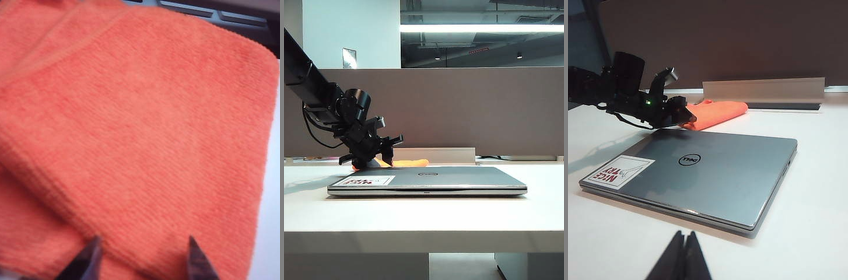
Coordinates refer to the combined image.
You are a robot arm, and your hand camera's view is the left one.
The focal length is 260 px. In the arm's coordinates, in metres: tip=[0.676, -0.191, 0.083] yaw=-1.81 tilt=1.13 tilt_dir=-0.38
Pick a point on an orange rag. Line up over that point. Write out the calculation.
Orange rag: pixel (130, 134)
Spot straight below the gripper: (137, 254)
Error right in the image ≈ -0.009 m
Error up in the image ≈ 0.057 m
Image right, in the arm's axes = (cos(yaw), sin(yaw)) = (cos(-1.81), sin(-1.81)) = (-0.237, -0.972)
Image up, in the arm's axes = (-sin(yaw), cos(yaw)) = (0.972, -0.237)
Move = error right × image right + error up × image up = -0.009 × (-0.237, -0.972) + 0.057 × (0.972, -0.237) = (0.058, -0.005) m
New position = tip + move = (0.676, -0.191) + (0.058, -0.005) = (0.734, -0.196) m
Length of the move = √(0.058² + (-0.005)²) = 0.058 m
Already lined up (within 0.02 m)? 0.058 ≥ 0.02, so no
